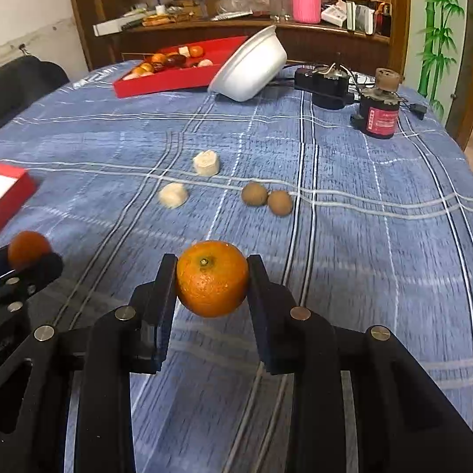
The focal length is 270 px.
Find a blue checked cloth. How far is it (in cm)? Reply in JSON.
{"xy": [390, 236], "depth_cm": 18.9}
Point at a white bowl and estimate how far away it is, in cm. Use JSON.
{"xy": [258, 59], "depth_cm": 32.0}
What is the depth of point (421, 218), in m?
0.192
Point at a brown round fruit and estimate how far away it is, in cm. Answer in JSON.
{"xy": [280, 202], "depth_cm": 21.5}
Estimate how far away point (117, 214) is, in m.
0.246
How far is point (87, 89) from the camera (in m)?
0.555
